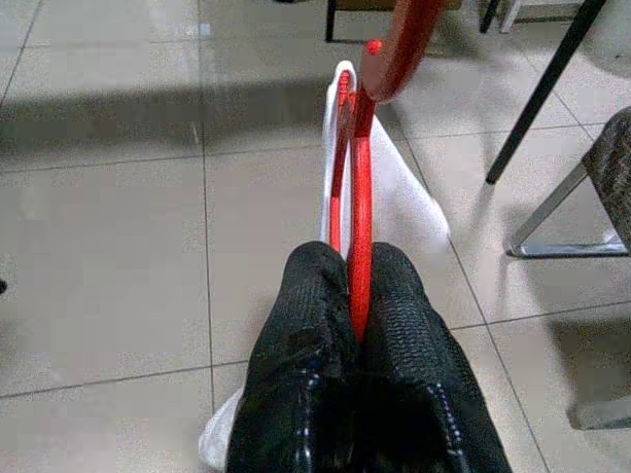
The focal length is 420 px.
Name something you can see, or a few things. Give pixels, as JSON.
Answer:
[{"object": "red hanger", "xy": [359, 186]}]

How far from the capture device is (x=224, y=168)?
3.506 feet

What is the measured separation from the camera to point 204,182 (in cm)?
103.9

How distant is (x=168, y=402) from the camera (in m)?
0.76

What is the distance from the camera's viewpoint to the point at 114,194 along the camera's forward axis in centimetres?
99.9

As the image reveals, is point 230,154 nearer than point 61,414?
No

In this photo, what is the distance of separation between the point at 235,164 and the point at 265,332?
41.52 inches

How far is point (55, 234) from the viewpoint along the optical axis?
36.53 inches

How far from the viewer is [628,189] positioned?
2.054ft

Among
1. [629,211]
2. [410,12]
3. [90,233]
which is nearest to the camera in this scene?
[410,12]

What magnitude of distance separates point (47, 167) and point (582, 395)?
4.298ft

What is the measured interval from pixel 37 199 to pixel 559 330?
1.22 meters

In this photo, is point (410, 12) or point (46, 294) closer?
point (410, 12)

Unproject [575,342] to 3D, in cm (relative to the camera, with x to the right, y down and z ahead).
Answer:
(54.2, 22.1, 86.2)

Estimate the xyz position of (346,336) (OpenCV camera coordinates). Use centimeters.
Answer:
(0.5, 1.5, 6.3)

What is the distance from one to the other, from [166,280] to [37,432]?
340mm

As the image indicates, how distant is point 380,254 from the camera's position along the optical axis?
0.08 m

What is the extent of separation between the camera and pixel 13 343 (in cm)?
80.2
